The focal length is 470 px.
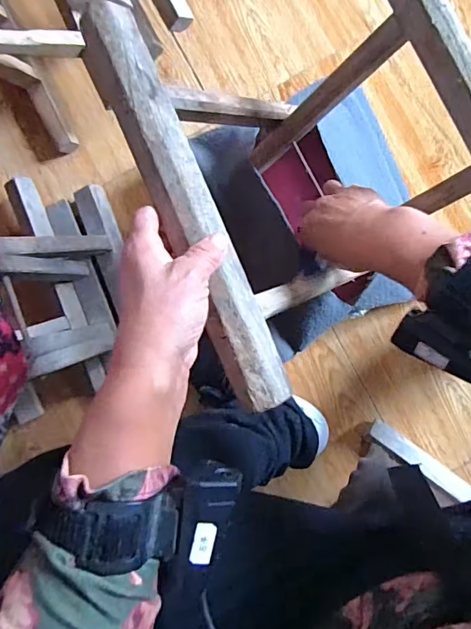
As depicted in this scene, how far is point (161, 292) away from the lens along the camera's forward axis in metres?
0.284

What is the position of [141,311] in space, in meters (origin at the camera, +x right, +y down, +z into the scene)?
(-0.052, -0.004, 0.284)

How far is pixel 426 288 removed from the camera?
297 millimetres

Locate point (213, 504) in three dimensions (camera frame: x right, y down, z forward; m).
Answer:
(-0.010, 0.108, 0.289)

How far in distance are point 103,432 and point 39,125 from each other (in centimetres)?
58.9

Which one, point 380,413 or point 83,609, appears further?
point 380,413

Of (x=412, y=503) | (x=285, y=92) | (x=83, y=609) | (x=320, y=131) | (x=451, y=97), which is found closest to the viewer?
(x=83, y=609)

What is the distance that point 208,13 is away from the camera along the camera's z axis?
65.1cm

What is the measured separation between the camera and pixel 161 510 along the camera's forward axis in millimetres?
295

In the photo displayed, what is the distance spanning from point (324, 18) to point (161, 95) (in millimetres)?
415

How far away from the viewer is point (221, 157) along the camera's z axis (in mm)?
558

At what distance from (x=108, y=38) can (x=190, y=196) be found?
0.129 m

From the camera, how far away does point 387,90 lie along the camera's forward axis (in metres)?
0.605

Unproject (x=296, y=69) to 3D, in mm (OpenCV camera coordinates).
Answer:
(89, -354, 631)

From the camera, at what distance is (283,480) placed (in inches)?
27.01

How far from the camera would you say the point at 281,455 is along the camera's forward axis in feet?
1.839

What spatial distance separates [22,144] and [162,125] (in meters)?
0.483

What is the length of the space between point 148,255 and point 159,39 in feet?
1.677

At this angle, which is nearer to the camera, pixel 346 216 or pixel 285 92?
pixel 346 216

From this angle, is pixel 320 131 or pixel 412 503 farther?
pixel 320 131

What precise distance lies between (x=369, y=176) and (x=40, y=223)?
18.07 inches

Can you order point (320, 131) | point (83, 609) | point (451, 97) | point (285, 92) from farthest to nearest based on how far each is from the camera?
1. point (285, 92)
2. point (320, 131)
3. point (451, 97)
4. point (83, 609)

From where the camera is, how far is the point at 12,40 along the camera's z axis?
1.864 ft
